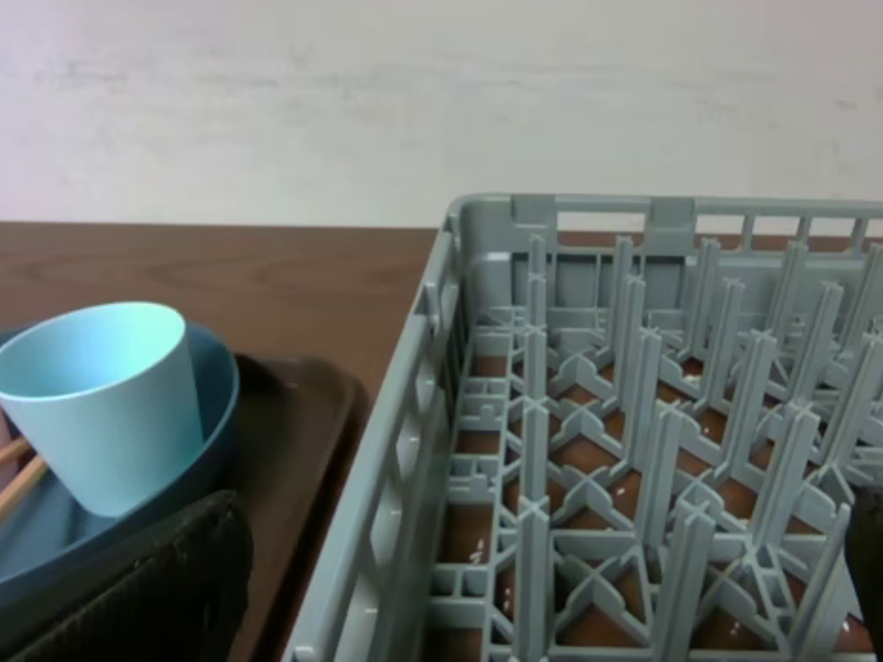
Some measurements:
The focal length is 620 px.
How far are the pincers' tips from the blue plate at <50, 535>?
30.3 centimeters
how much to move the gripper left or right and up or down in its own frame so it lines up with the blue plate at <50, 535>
22.7 centimeters to the left; 14.0 centimeters down
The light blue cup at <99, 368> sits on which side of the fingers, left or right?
left
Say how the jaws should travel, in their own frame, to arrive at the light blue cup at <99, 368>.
21.5 centimeters to the left; 7.6 centimeters down; 18.8 centimeters forward
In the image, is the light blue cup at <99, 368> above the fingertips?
yes
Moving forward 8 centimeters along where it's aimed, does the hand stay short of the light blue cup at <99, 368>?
yes
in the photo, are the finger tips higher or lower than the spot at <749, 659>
higher
